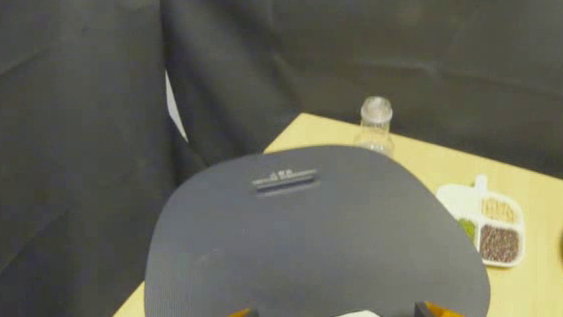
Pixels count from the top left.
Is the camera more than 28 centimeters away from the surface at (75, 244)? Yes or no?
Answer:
Yes.
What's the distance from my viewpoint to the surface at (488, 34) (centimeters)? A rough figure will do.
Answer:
About 44 centimeters.
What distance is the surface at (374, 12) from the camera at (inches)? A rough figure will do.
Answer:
About 20 inches.
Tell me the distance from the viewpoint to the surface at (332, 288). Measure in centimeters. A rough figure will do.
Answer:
About 17 centimeters.
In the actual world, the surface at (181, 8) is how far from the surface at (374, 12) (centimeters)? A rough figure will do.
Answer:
About 44 centimeters.
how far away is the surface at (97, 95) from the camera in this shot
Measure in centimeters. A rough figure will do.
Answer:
About 63 centimeters.
